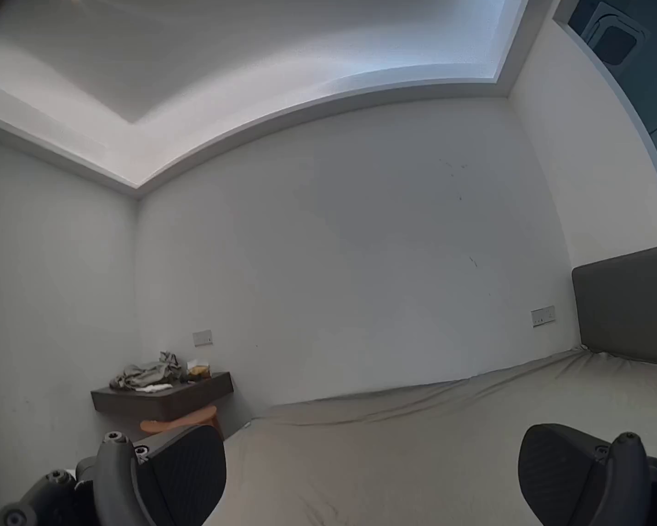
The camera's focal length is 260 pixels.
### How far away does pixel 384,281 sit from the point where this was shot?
Estimated at 1.42 m.

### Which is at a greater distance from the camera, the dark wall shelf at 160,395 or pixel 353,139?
Pixel 353,139 is farther.

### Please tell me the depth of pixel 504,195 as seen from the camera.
Around 1.33 m.

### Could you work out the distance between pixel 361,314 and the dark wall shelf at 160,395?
Around 1.17 m.

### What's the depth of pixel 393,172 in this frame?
Approximately 1.52 m.

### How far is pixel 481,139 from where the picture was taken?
1.43 m from the camera.

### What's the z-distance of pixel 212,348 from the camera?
Approximately 1.63 m.

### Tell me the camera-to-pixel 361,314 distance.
Estimated at 1.42 m.

